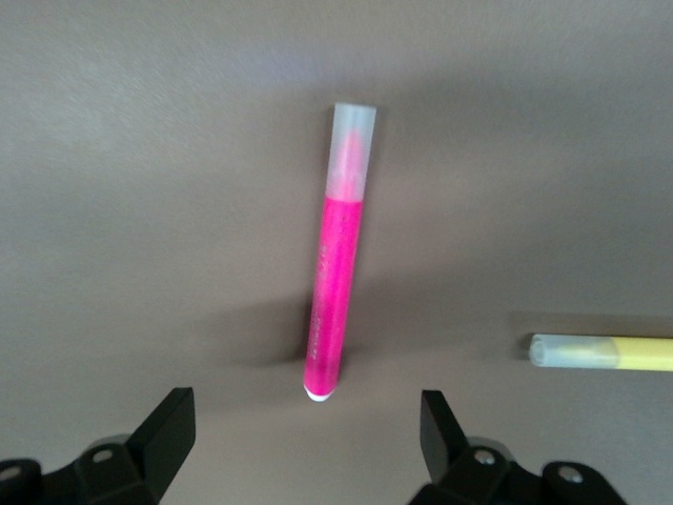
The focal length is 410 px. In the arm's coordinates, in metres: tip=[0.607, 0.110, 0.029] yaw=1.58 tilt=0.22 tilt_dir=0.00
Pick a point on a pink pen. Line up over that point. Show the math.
Pink pen: pixel (339, 299)
Where the gripper would land: (314, 371)
Error right in the image: about 0.011 m
Error up in the image: about 0.035 m
Image right, in the arm's axes = (cos(yaw), sin(yaw)) = (cos(1.58), sin(1.58)) = (-0.009, 1.000)
Image up, in the arm's axes = (-sin(yaw), cos(yaw)) = (-1.000, -0.009)
Move = error right * image right + error up * image up = 0.011 * (-0.009, 1.000) + 0.035 * (-1.000, -0.009) = (-0.035, 0.011) m
Target = tip + move = (0.607, 0.110) + (-0.035, 0.011) = (0.572, 0.121) m
Distance to move = sqrt((-0.035)^2 + 0.011^2) = 0.037 m
Already lined up (within 0.02 m)? 0.037 >= 0.02, so no
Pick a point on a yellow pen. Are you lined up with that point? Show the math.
Yellow pen: pixel (605, 352)
Where the gripper would land: (314, 371)
Error right in the image: about 0.135 m
Error up in the image: about 0.003 m
Image right, in the arm's axes = (cos(yaw), sin(yaw)) = (cos(1.58), sin(1.58)) = (-0.009, 1.000)
Image up, in the arm's axes = (-sin(yaw), cos(yaw)) = (-1.000, -0.009)
Move = error right * image right + error up * image up = 0.135 * (-0.009, 1.000) + 0.003 * (-1.000, -0.009) = (-0.004, 0.135) m
Target = tip + move = (0.607, 0.110) + (-0.004, 0.135) = (0.603, 0.245) m
Distance to move = sqrt((-0.004)^2 + 0.135^2) = 0.135 m
Lined up (within 0.02 m)? 0.135 >= 0.02, so no
